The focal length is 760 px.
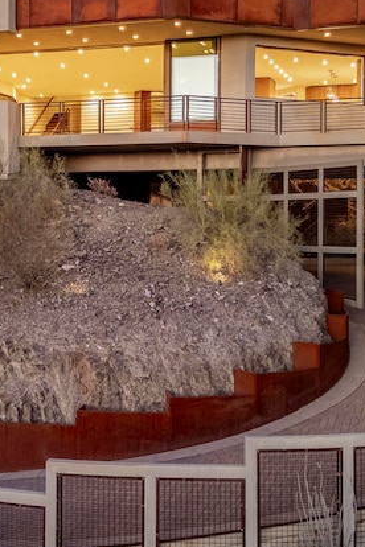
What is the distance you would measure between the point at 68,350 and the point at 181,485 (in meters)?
3.69

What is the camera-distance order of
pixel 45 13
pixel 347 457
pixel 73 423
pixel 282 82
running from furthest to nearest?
pixel 282 82
pixel 45 13
pixel 73 423
pixel 347 457

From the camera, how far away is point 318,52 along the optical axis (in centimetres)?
2219

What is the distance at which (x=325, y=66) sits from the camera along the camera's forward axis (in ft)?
79.0

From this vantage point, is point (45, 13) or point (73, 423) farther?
point (45, 13)

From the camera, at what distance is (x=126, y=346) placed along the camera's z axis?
11.7 m

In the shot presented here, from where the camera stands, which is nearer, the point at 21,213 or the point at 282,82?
the point at 21,213

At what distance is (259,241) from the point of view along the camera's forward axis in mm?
14427

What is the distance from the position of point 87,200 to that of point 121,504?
10228mm

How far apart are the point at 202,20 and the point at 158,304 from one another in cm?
990

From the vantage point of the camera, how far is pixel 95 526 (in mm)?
7417

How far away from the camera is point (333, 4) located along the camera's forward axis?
66.3 feet

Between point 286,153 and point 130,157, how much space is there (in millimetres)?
4153

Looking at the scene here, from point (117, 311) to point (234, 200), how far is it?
367cm

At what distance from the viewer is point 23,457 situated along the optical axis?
34.8 ft

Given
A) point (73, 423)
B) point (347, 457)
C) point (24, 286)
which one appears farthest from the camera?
point (24, 286)

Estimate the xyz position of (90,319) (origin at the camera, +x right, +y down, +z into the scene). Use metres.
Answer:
(-1.50, 0.73, 12.32)

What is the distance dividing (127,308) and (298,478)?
17.9ft

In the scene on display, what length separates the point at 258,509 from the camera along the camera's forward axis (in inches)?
276

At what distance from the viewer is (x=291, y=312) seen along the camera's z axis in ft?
42.5

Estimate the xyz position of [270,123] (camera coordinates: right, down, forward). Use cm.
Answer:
(240, -416, 2096)

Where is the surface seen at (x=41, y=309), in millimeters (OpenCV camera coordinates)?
(-2346, 594, 12531)

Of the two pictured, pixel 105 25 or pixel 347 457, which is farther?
pixel 105 25
